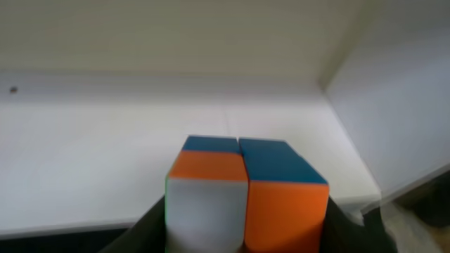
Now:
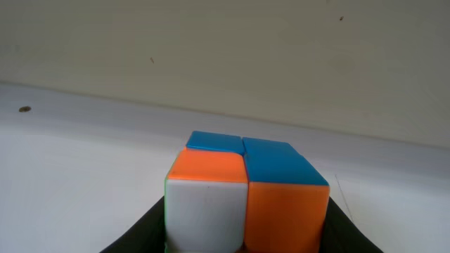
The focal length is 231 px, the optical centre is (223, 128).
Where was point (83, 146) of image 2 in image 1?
[70, 112]
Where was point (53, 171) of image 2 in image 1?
[59, 130]
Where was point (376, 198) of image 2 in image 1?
[253, 117]
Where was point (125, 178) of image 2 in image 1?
[107, 128]
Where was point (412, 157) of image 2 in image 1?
[281, 90]
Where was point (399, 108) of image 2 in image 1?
[273, 60]
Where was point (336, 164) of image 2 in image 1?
[234, 101]
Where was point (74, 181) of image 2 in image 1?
[76, 134]
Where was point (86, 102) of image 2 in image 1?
[55, 77]
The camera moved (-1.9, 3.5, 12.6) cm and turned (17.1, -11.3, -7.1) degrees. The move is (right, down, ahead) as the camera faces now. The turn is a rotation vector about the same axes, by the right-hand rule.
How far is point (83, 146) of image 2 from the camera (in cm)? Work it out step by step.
In image 1: (70, 112)
Lens distortion: small
Without the rotation = (70, 112) rotated by (-17.1, 11.3, 7.1) degrees = (126, 165)
Shift in x = 126 − 83 = 43 px
Pixels from centre = 126 − 223 = -97 px
Depth = (focal length × move right − pixels from centre × move ahead) ÷ shift = (231 × (-1.9) − (-97) × 12.6) ÷ 43 = (-438.9 − (-1222.2)) ÷ 43 = 783.3 ÷ 43 = 18.2 cm
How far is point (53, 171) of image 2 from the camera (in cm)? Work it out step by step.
In image 1: (59, 130)
Lens distortion: small
Without the rotation = (59, 130) rotated by (-17.1, 11.3, 7.1) degrees = (113, 181)
Shift in x = 113 − 53 = 60 px
Pixels from centre = 113 − 223 = -110 px
Depth = (focal length × move right − pixels from centre × move ahead) ÷ shift = (231 × (-1.9) − (-110) × 12.6) ÷ 60 = (-438.9 − (-1386)) ÷ 60 = 947.1 ÷ 60 = 15.8 cm
